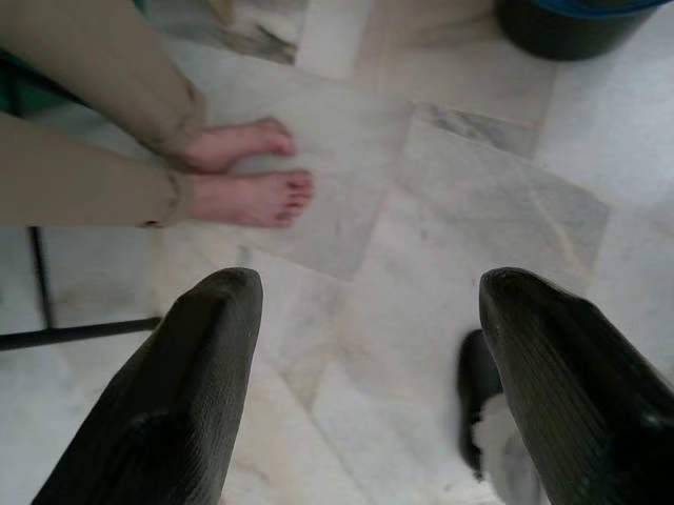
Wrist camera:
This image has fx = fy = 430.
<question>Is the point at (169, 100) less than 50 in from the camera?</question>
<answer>yes</answer>
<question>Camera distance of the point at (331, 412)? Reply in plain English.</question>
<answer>I'd say 26.4 in.</answer>
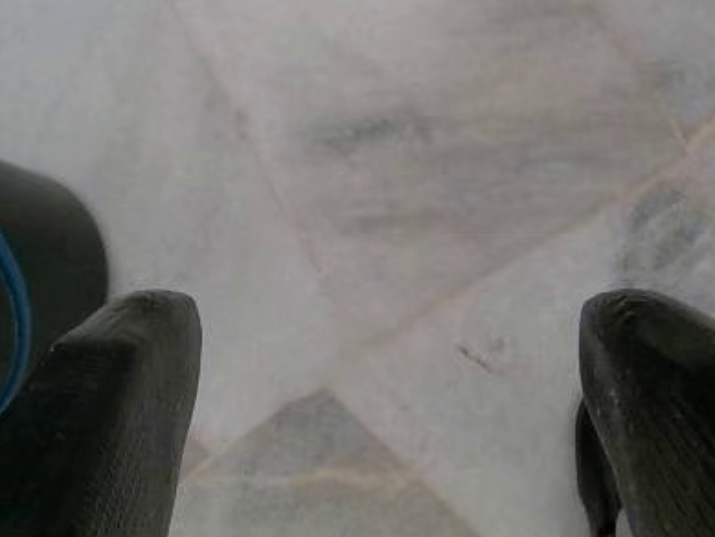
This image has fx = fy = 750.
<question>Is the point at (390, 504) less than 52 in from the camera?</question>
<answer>yes</answer>
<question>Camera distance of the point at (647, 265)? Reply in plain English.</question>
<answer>I'd say 24.4 in.</answer>
